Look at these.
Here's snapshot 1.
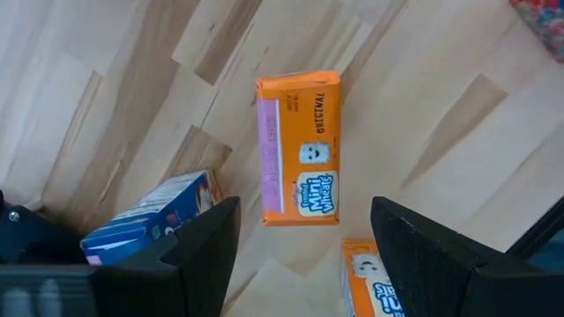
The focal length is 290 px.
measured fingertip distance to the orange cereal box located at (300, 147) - 3cm
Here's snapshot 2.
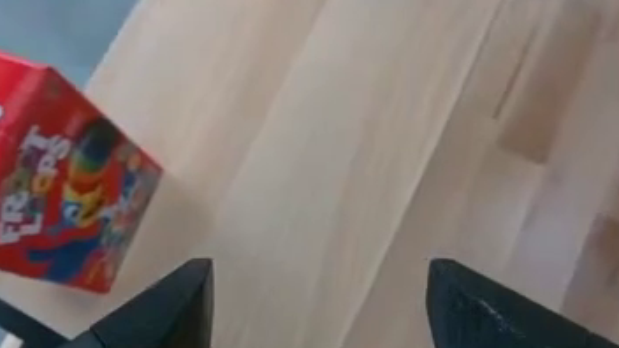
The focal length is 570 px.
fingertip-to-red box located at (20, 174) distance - 14cm
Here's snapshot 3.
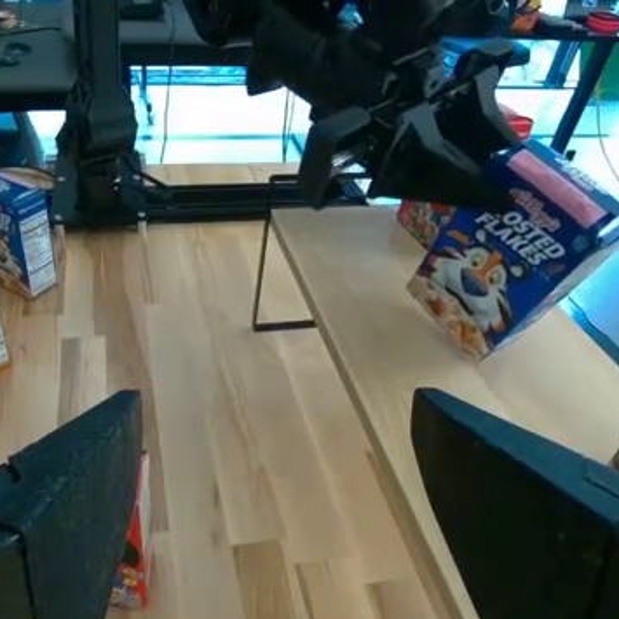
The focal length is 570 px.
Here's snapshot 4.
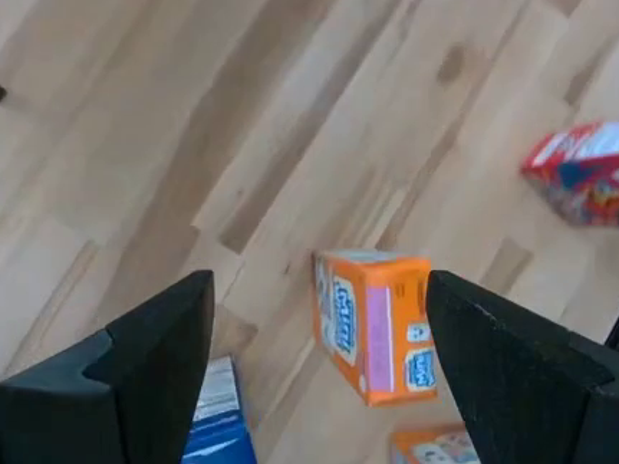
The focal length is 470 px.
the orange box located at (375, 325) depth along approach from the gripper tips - 11cm
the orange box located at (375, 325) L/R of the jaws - Right
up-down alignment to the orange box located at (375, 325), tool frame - 8cm down
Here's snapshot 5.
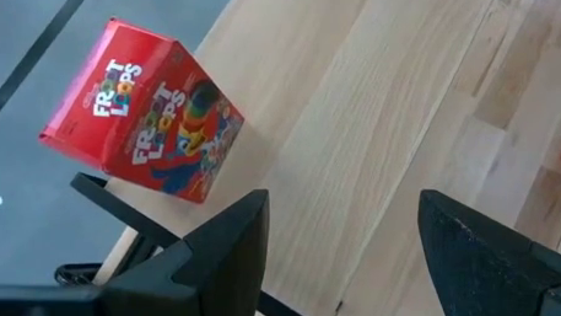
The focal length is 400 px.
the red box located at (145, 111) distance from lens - 19cm
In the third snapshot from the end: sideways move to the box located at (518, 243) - 15cm to the right
